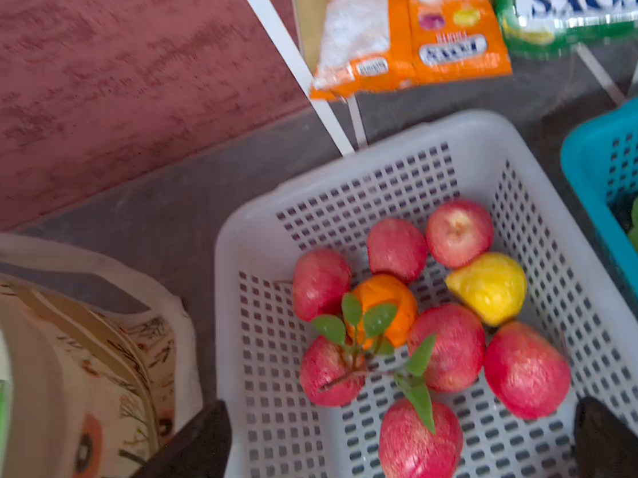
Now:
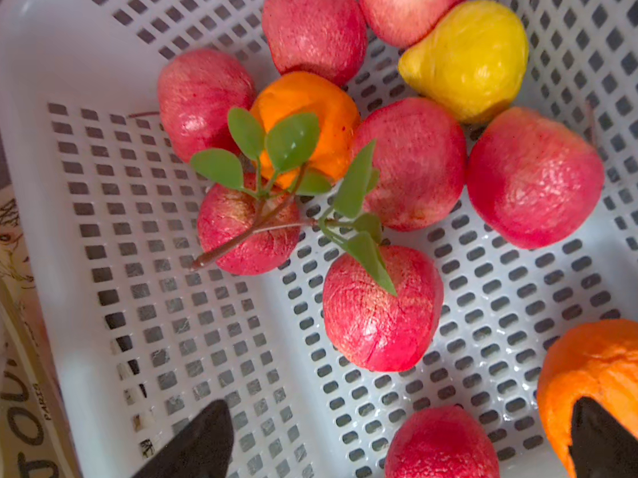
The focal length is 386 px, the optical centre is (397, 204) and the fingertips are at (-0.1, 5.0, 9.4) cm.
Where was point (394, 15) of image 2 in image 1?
[447, 252]
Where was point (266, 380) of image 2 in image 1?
out of view
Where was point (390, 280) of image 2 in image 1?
[432, 420]
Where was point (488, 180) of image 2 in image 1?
[497, 366]
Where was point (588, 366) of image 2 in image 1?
out of view
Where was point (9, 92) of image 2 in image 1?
[224, 262]
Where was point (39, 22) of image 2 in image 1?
[250, 225]
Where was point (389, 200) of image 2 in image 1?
[434, 368]
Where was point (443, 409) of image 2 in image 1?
out of view
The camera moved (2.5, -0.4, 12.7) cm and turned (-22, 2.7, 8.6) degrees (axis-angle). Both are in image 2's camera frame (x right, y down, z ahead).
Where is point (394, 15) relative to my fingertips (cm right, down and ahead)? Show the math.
Match in image 1: (447, 252)
Lens distortion: small, but non-square pixels can throw off triangulation
Estimated depth ≈ 19.7 cm
Right of the camera ≈ -0.1 cm
Down from the camera ≈ -9.0 cm
From the fingertips = (right, down, depth) − fingertips = (-0.1, -9.0, 19.7) − (-0.1, 5.0, 9.4) = (0.0, -14.0, 10.3) cm
Between the fingers? no
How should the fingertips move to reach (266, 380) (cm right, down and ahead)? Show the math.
Match in image 1: out of view, so can't triangulate
Estimated depth ≈ 22.0 cm
Right of the camera ≈ -7.4 cm
Down from the camera ≈ 9.4 cm
From the fingertips = (right, down, depth) − fingertips = (-7.4, 9.4, 22.0) − (-0.1, 5.0, 9.4) = (-7.3, 4.4, 12.6) cm
Between the fingers? no
